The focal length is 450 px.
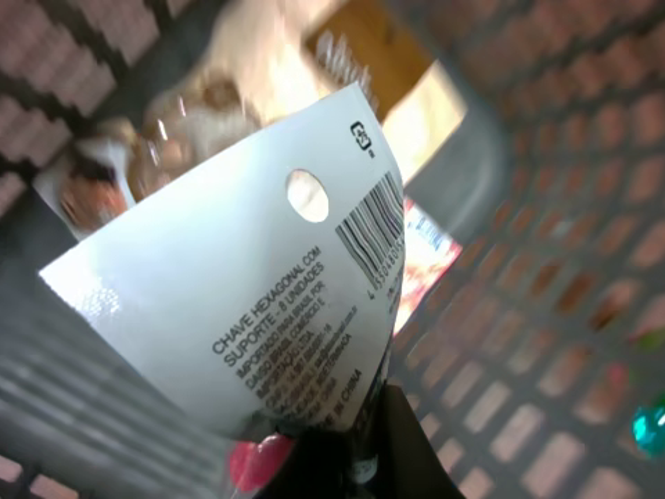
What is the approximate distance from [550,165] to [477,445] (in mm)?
177

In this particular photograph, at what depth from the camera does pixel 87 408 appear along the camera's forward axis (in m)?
0.287

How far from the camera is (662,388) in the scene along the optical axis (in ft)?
0.533

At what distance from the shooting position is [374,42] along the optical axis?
0.267 meters

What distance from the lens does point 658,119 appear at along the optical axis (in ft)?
0.676

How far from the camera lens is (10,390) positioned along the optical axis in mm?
277

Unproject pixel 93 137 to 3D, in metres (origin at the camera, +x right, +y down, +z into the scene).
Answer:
(-0.133, -0.062, 0.260)

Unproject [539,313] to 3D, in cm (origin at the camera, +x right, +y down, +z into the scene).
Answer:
(10.9, 3.4, 22.8)

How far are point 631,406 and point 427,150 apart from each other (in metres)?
0.188

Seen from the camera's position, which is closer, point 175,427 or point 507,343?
point 507,343

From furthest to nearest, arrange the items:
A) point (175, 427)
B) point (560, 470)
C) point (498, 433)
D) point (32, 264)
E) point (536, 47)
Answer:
point (175, 427), point (32, 264), point (536, 47), point (498, 433), point (560, 470)

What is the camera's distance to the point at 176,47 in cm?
26.5

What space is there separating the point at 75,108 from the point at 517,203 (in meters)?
0.267

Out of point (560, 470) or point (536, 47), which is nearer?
point (560, 470)

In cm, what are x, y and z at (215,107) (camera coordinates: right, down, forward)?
(-6.4, -7.9, 25.4)

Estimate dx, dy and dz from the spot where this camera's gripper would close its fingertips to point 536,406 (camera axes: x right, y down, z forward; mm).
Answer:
(88, 39, 105)

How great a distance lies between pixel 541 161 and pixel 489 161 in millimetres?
35

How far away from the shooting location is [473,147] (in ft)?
1.000

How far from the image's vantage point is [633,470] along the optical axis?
0.155m

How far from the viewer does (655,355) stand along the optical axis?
17.1 centimetres

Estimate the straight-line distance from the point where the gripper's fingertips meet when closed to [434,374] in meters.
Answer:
0.177

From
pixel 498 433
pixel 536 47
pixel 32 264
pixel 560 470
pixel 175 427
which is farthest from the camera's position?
pixel 175 427

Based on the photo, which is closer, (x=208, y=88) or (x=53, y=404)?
(x=208, y=88)

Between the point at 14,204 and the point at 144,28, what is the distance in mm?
119

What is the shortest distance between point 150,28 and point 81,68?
0.045 metres

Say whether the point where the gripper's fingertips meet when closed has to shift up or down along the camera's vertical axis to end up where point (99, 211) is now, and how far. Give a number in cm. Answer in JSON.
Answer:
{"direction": "up", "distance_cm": 5.5}

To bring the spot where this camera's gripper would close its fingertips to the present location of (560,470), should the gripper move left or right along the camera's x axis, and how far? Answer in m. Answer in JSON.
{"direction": "right", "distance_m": 0.087}
